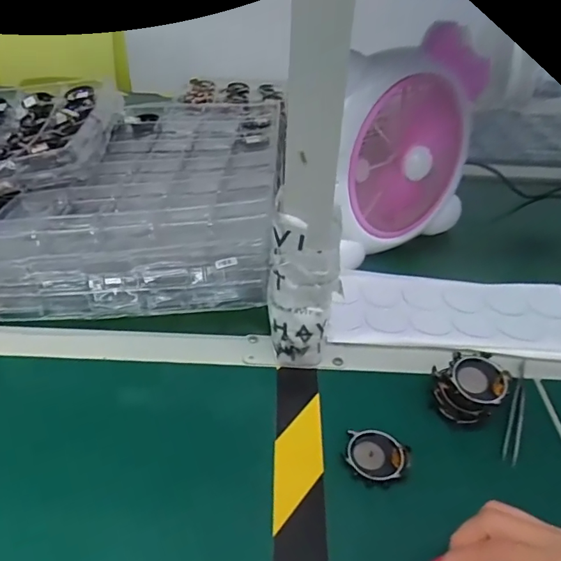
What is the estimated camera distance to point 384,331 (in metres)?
0.527

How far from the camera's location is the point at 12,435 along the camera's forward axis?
0.473m

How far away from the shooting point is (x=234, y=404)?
472 mm

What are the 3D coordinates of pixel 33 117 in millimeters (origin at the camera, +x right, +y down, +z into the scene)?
(-363, -239, 745)

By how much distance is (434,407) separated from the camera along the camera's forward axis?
1.480 feet

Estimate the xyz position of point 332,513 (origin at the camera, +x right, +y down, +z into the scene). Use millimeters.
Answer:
(39, 175, 382)

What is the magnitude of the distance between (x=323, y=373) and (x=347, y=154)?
0.744ft

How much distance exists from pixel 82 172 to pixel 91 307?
0.678 feet

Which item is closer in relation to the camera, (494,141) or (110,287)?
(110,287)

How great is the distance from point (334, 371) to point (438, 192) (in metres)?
0.290

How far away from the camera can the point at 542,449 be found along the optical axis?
42.1 cm

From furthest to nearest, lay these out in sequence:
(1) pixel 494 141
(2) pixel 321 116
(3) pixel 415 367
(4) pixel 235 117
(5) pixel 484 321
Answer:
1. (1) pixel 494 141
2. (4) pixel 235 117
3. (5) pixel 484 321
4. (3) pixel 415 367
5. (2) pixel 321 116

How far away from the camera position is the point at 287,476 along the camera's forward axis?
15.54 inches

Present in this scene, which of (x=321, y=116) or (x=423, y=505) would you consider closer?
(x=321, y=116)

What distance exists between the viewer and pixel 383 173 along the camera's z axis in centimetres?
59.1

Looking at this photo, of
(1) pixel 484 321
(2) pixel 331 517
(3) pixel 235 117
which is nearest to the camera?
(2) pixel 331 517

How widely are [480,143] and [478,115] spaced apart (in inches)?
4.73

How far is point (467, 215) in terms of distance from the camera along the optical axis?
0.851 metres

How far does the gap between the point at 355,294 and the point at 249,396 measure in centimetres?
17.6

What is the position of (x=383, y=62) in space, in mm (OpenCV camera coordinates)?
(106, -224, 521)

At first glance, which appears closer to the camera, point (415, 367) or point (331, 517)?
point (331, 517)

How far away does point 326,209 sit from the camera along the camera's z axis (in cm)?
39.0

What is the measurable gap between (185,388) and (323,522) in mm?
185
